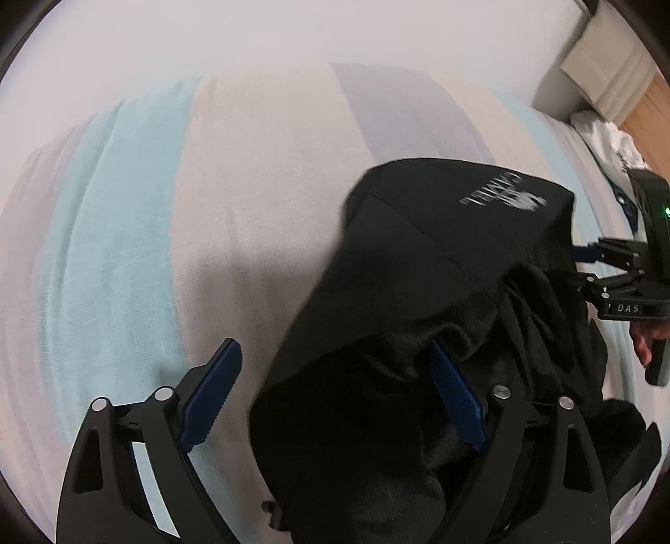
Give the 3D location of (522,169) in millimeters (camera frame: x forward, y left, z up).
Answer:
(235, -233, 130)

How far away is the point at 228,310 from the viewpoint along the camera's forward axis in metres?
0.14

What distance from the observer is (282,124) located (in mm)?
187

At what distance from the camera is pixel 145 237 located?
14.0cm

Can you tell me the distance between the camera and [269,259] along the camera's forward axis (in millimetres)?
150

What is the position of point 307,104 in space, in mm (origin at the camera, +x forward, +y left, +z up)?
(200, 24, 157)

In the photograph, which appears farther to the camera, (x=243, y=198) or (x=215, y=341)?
(x=243, y=198)

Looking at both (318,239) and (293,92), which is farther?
(293,92)

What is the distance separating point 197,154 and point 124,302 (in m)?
0.12

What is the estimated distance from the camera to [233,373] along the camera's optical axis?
4.34 inches

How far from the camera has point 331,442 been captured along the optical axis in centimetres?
11.1

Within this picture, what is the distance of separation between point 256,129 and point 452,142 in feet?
0.61

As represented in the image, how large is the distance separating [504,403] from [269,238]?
0.15 m

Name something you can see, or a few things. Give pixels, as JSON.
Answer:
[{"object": "black garment", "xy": [439, 271]}]

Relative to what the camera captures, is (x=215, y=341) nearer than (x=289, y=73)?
Yes

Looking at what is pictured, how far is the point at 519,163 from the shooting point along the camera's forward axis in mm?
238

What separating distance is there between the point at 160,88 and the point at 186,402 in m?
0.33

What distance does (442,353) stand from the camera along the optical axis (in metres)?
0.10
